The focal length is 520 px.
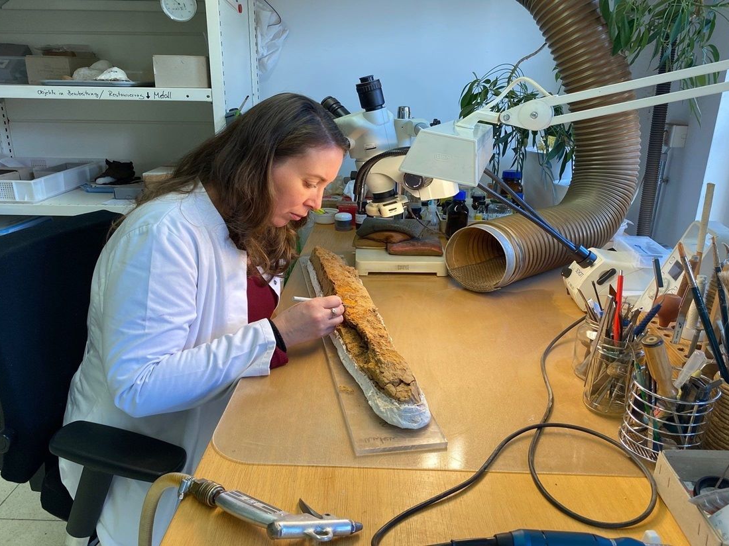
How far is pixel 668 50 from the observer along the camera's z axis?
154 centimetres

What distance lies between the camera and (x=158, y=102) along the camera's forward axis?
2.17 m

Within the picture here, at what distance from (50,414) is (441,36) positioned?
1880 mm

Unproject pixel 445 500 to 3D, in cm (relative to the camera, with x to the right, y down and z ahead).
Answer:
(10, 29, 67)

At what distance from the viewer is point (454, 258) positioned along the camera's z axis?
1443mm

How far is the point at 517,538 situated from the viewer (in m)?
0.56

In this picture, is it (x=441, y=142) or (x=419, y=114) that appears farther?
(x=419, y=114)

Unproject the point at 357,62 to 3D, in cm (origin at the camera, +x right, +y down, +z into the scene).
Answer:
(-3, -87, 215)

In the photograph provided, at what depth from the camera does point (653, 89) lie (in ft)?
6.16

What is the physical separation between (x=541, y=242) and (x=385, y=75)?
3.81 feet

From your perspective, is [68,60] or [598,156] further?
[68,60]

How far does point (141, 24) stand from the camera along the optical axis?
206 centimetres

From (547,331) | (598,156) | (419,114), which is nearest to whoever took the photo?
(547,331)

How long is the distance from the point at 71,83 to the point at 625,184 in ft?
5.71

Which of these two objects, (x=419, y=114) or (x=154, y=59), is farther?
(x=419, y=114)

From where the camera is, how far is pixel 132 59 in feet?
6.89

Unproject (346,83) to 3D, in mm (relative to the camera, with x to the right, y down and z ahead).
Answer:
(-74, -795, 2183)

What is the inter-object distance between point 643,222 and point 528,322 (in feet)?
2.88

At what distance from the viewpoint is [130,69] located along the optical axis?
83.0 inches

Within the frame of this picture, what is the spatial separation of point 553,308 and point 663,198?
1.05 meters

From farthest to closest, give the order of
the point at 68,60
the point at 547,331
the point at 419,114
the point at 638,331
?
1. the point at 419,114
2. the point at 68,60
3. the point at 547,331
4. the point at 638,331

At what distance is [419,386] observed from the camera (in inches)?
36.0

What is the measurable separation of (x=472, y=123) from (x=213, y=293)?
590mm
